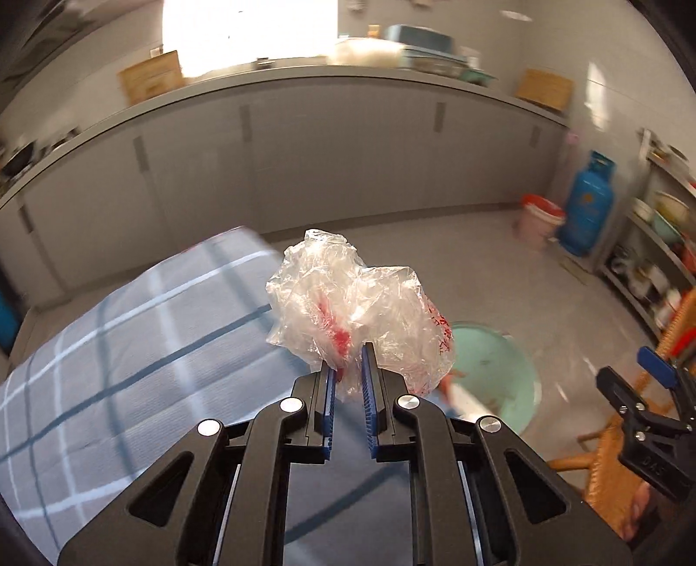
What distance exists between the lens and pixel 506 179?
1.35m

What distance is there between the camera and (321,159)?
1003mm

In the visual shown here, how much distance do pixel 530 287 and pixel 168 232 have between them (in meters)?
1.65

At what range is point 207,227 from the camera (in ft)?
3.37

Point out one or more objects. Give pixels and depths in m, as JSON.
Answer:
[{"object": "blue-and-white checked cloth", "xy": [131, 348], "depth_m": 0.238}]

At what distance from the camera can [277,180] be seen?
1004mm

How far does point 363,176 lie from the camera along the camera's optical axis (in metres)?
1.12

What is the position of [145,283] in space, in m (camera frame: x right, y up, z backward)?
(-0.293, 0.003, -0.316)

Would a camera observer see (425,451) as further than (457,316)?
No

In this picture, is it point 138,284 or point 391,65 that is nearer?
point 138,284

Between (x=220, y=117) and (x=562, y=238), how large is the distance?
1938mm

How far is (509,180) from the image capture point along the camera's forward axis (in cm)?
137.2

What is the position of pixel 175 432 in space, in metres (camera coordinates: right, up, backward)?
(-0.154, -0.133, -0.181)

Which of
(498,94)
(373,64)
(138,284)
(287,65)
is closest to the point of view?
(138,284)

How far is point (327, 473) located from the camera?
17.2cm

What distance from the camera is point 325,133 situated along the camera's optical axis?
931mm

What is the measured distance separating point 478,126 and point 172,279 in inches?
56.23

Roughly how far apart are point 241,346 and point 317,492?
160mm
